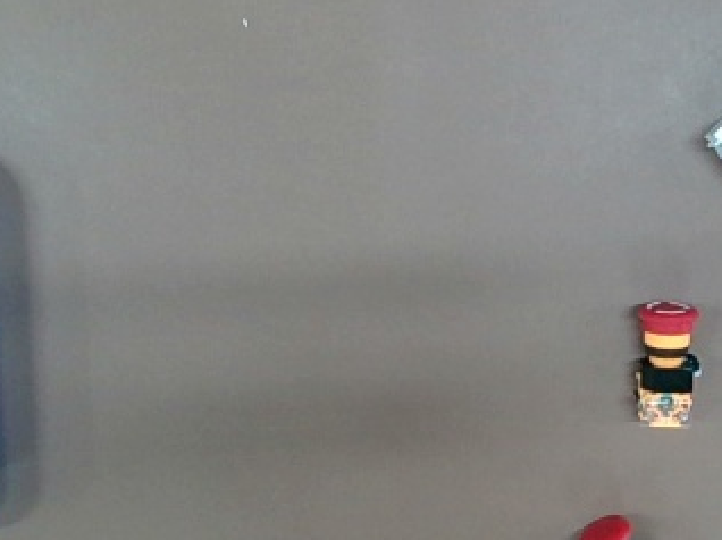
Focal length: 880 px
**Question:** How far are pixel column 450, row 155 and pixel column 273, row 191 from each other? (in millimeters) Tell me briefly.
**Answer:** Roughly 120 millimetres.

**Question:** Measure pixel column 409, row 87 to pixel column 677, row 418, straight line. (in millimeters) Answer in a sentence.
**Answer:** I get 273 millimetres.

**Question:** what is distance of pixel column 409, row 87 to the camera
(in millimeters) Answer in a sentence.
**Answer:** It's roughly 570 millimetres from the lens.

**Question:** distance camera pixel column 409, row 534
(in millimeters) Tell me briefly.
**Answer:** Roughly 610 millimetres from the viewpoint.

**Question:** From where this photo was taken, how far away is pixel column 677, row 418? (in millimeters) Tell me briefly.
**Answer:** Maybe 535 millimetres.

